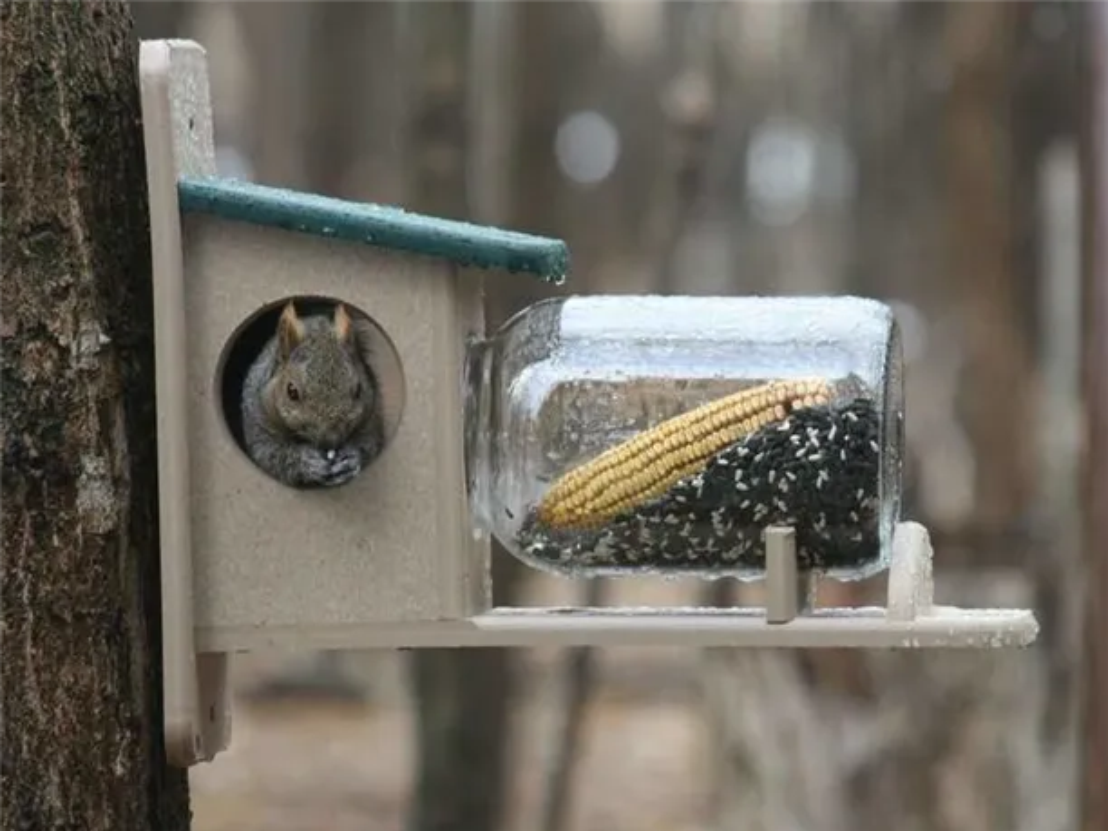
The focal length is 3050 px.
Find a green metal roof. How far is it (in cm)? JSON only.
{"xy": [377, 227], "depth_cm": 171.0}
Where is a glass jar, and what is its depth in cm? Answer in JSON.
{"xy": [687, 433], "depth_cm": 171.2}
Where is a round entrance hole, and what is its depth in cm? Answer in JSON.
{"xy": [306, 314], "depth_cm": 174.2}
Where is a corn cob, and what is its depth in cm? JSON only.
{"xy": [668, 451], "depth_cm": 171.1}
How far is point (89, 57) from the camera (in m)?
1.73
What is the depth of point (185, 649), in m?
1.72
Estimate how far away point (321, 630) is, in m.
1.73
